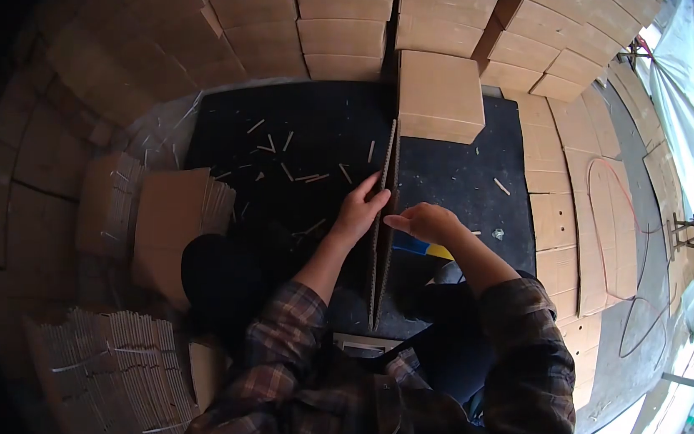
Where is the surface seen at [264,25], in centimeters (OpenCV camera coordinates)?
(-26.2, -57.3, 58.9)

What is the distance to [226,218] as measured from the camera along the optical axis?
2.426ft

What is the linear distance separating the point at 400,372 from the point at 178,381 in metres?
0.598

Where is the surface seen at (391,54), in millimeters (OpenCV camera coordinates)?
(137, -543, 728)

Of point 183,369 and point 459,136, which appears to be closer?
point 183,369

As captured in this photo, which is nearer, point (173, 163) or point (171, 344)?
point (171, 344)

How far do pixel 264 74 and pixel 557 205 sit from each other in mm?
1175

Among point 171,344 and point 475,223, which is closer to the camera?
point 171,344

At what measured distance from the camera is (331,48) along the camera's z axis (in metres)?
0.673

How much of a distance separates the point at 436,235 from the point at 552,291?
2.247 feet

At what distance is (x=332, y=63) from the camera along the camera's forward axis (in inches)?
29.21

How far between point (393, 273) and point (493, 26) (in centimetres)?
82.5

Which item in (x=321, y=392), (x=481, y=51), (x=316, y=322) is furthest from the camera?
(x=481, y=51)

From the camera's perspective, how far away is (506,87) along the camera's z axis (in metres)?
0.776

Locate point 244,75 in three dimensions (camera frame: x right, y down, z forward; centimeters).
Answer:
(-41.2, -54.9, 84.6)

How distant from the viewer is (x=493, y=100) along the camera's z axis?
30.52 inches

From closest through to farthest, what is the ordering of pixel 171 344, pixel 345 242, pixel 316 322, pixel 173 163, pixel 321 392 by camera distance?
pixel 321 392 < pixel 316 322 < pixel 345 242 < pixel 171 344 < pixel 173 163

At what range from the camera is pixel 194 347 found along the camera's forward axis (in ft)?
1.547

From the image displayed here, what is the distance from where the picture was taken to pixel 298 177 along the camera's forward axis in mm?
785

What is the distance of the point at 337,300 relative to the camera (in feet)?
2.351

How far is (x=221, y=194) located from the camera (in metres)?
0.699

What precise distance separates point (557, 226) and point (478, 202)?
1.104ft

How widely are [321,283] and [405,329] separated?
45.1cm
